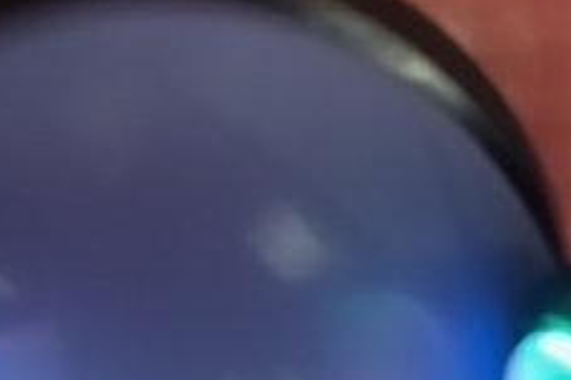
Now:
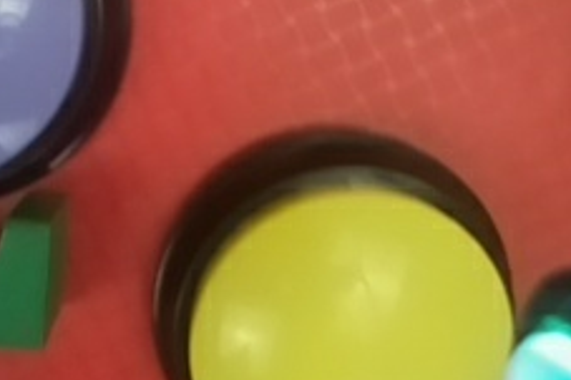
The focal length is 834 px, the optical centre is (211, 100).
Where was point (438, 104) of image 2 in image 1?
out of view
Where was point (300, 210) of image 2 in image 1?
out of view
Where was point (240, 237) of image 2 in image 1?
out of view
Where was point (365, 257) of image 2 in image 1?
out of view
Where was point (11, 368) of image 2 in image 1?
out of view
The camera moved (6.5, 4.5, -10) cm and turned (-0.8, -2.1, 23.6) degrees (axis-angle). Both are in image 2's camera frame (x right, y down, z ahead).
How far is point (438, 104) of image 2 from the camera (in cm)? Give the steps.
In image 1: out of view, so can't triangulate
Estimated depth ≈ 19.7 cm
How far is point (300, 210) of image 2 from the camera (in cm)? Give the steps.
In image 1: out of view, so can't triangulate
Estimated depth ≈ 16.7 cm
